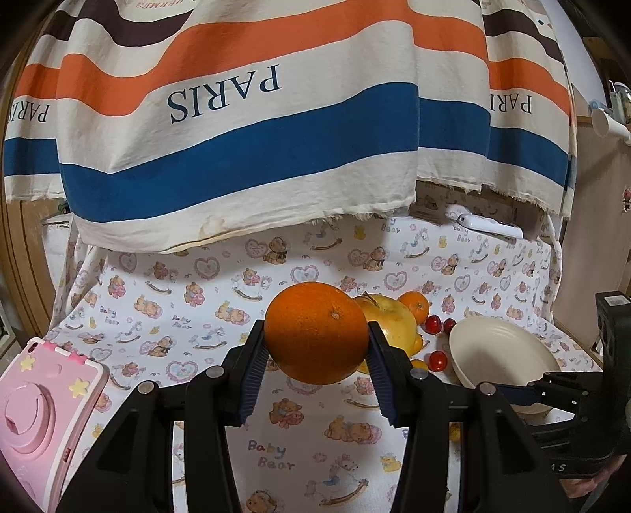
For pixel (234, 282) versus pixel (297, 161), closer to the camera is pixel (297, 161).
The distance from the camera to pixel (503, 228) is 31.4 cm.
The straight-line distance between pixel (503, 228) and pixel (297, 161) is 35.0 cm.
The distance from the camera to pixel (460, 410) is 6.0 cm.
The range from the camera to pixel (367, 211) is 19.8 cm.
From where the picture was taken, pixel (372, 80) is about 16.2 cm away.
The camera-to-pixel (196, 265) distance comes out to 29.8 cm.
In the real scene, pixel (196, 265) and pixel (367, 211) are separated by 23.1 cm, point to point.
